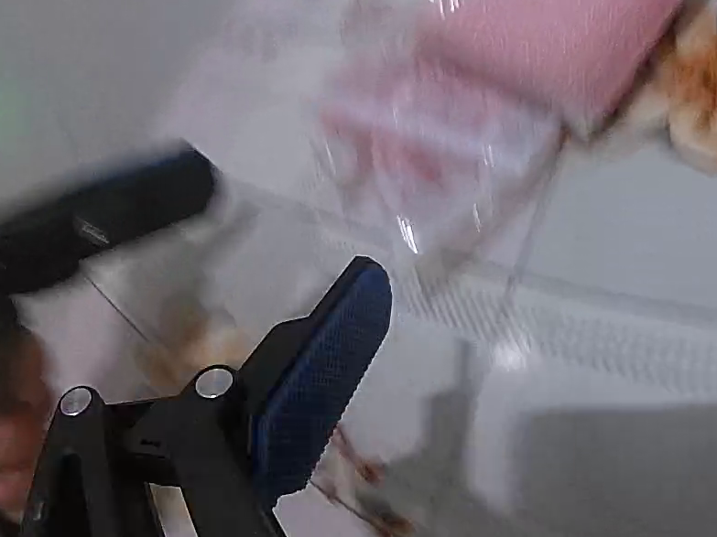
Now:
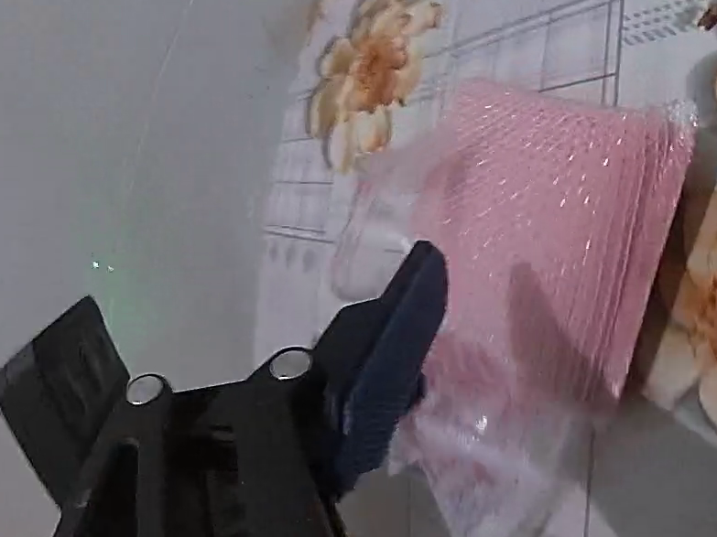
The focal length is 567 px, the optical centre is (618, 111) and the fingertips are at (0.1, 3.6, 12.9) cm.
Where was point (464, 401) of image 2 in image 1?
[439, 101]
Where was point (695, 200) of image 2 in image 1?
[689, 12]
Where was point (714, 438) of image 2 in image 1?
[674, 159]
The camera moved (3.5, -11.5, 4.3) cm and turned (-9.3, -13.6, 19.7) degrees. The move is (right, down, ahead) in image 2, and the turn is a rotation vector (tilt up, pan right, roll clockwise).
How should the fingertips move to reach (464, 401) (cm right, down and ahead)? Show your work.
In image 1: (439, 101)
Lens distortion: too large to triangulate
Estimated depth ≈ 16.1 cm
Right of the camera ≈ -5.0 cm
Down from the camera ≈ 9.3 cm
Offset = (right, down, depth) - fingertips = (-5.0, 9.3, 16.1) - (0.1, 3.6, 12.9) = (-5.1, 5.7, 3.2) cm
Between the fingers? no
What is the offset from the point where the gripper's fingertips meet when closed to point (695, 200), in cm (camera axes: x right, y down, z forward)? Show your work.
In image 1: (689, 12)
Lens distortion: small
With the camera's turn undone = (689, 12) rotated by (9.3, 13.6, -19.7) degrees = (778, -138)
Parallax in y = -138 - 200 = -338 px
Pixels from centre = -138 - 111 = -249 px
Depth = (focal length * move down - pixels from centre * move ahead) / parallax = (567 * (-11.5) - (-249) * 4.3) / (-338) = (-6520.5 - (-1070.7)) / (-338) = -5449.8 / (-338) = 16.1 cm
Right of the camera = (x - centre x) * depth / focal length = (695 - 618) * 16.1 / 567 = 2.2 cm
Down from the camera = (y - centre y) * depth / focal length = (200 - 111) * 16.1 / 567 = 2.5 cm
Offset = (right, down, depth) - fingertips = (2.2, 2.5, 16.1) - (0.1, 3.6, 12.9) = (2.1, -1.1, 3.2) cm
Between the fingers? no
